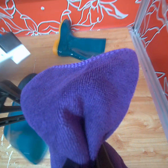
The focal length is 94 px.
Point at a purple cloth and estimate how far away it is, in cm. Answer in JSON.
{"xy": [79, 90], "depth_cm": 7.1}
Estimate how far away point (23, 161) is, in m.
0.317
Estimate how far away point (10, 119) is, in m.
0.162
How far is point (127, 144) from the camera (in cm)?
31.7
